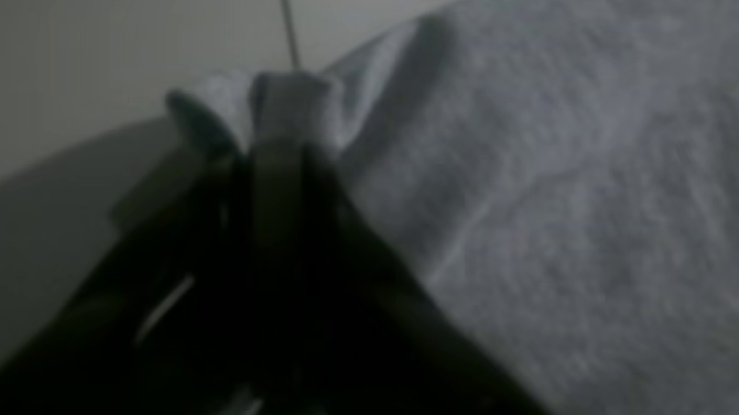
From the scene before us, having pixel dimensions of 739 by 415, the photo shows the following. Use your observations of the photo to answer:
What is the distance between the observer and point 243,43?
13.5 cm

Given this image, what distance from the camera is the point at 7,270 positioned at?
0.114 m

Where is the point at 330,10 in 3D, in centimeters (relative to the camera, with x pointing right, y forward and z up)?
(-1.0, 14.5, 4.7)

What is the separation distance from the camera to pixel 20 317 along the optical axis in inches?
4.46

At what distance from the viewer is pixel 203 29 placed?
133 mm

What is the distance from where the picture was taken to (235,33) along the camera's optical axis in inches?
5.32

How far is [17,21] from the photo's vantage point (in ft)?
0.397

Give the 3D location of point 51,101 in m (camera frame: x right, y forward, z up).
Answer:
(-0.069, 0.121, 0.023)

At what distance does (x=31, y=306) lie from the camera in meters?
0.114

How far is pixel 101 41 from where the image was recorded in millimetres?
126

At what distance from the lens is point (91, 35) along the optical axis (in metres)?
0.125
